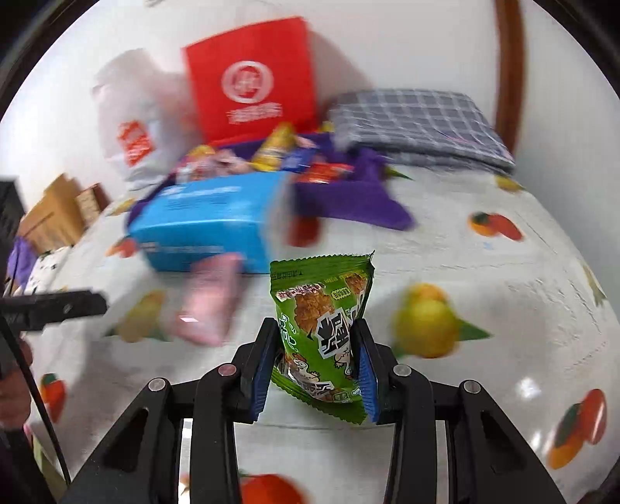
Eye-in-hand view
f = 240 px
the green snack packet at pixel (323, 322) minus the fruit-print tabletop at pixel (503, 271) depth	-80 millimetres.
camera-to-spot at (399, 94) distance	390 millimetres.
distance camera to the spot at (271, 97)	341 millimetres.
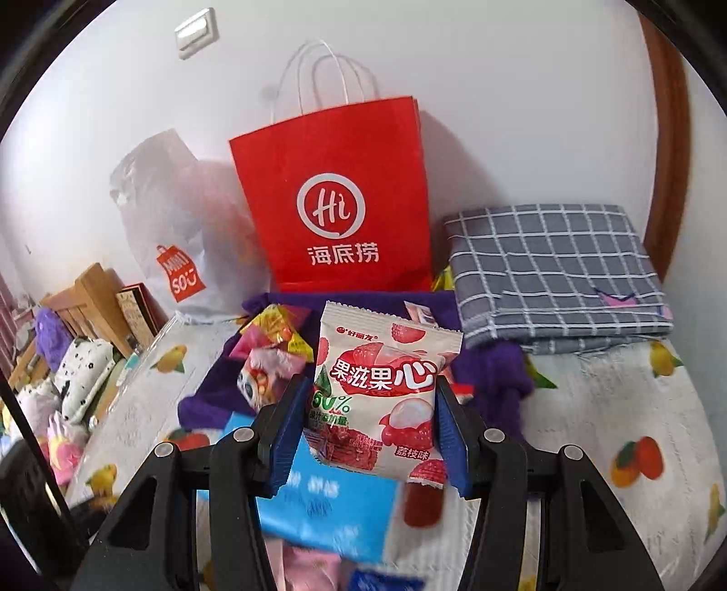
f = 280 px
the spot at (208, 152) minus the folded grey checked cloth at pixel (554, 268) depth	67 millimetres.
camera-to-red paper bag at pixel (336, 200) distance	304 millimetres.
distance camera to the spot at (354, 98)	309 millimetres.
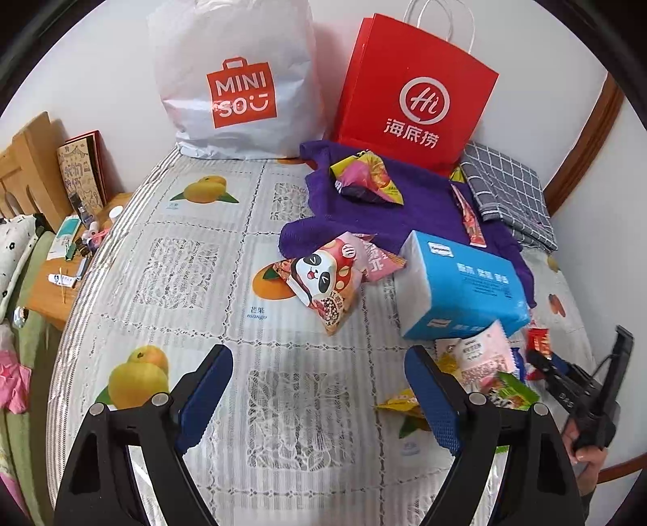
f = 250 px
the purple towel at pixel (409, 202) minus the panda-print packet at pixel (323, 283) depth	157 millimetres.
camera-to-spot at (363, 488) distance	134 millimetres.
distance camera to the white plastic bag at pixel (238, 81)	233 millimetres.
